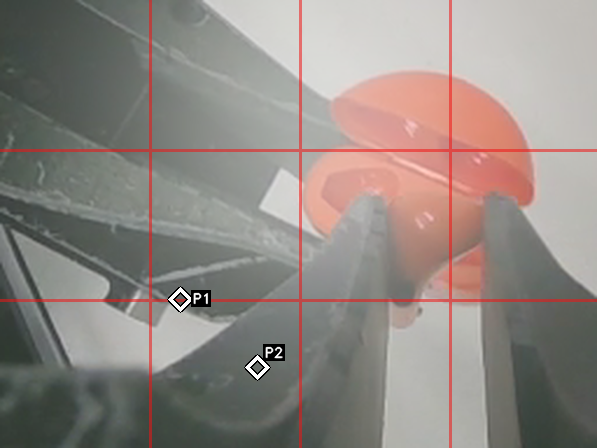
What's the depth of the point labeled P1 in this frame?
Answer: Measured from the camera, the point labeled P1 is 25.2 centimetres away.
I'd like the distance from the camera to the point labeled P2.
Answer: Looking through the camera, the point labeled P2 is about 8.4 centimetres away.
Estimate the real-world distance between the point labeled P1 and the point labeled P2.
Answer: A string stretched from the point labeled P1 to the point labeled P2 would measure 17.0 centimetres.
